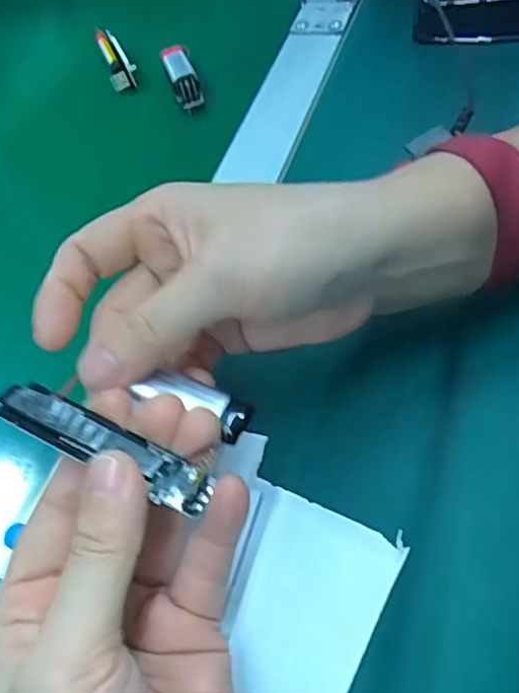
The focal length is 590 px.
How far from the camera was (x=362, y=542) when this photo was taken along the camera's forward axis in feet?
0.699

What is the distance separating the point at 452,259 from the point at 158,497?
0.130 m

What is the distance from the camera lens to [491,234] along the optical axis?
209mm

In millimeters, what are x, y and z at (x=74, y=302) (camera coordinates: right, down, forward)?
(-65, -15, 208)

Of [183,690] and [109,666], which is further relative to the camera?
[183,690]

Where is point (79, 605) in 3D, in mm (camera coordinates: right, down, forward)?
(-43, 62, 141)

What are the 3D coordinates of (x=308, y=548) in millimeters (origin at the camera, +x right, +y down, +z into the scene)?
(18, 75, 218)

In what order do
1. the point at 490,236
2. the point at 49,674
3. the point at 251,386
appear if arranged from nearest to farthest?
the point at 49,674
the point at 490,236
the point at 251,386

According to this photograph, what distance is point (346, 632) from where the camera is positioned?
19.9 cm

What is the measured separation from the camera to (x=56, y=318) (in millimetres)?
203

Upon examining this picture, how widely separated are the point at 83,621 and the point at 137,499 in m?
0.032

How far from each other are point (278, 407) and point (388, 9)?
1.086 feet

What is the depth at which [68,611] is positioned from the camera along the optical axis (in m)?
0.139

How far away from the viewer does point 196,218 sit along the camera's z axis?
20.1 cm

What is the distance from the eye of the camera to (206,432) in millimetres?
177

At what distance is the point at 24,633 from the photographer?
6.25 inches

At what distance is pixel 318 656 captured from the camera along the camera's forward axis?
19.6cm

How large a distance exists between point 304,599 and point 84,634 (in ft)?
0.309

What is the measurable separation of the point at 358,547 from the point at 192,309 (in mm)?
106

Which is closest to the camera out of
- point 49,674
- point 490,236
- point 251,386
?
point 49,674

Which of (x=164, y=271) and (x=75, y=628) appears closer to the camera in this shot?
(x=75, y=628)

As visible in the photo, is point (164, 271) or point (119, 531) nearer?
point (119, 531)

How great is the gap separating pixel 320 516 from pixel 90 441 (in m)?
0.096
